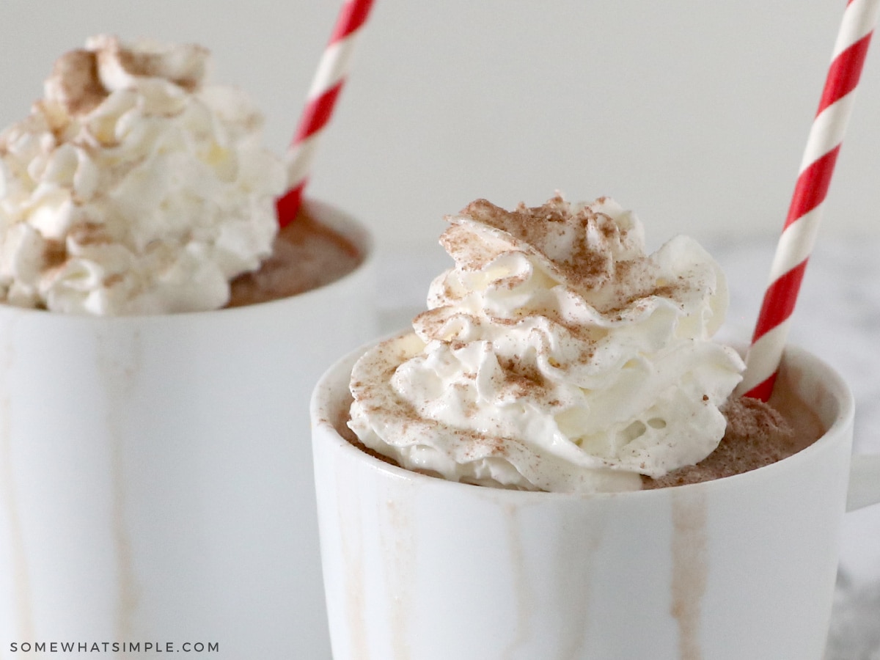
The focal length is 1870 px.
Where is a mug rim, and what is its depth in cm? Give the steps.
Position in the image: (529, 496)
Edges: (314, 443), (842, 438)
Apparent span = √((842 − 314)² + (443 − 438)²) = 528 px
Physical span ≈ 8.3 cm
Depth = focal length × physical span ÷ apparent span = 1870 × 8.3 ÷ 528 = 29.4 cm
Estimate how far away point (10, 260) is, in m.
0.364
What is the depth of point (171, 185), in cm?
37.2
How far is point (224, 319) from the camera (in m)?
0.348
